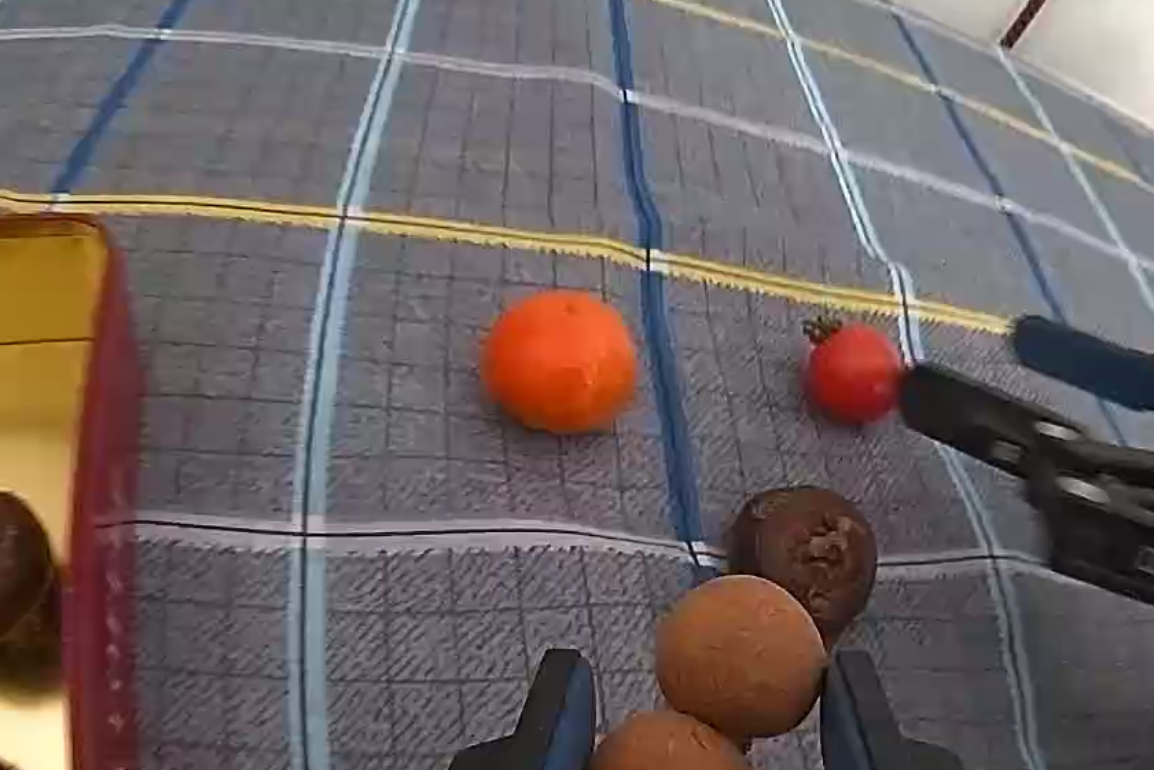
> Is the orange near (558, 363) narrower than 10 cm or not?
yep
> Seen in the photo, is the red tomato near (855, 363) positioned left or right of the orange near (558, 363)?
right
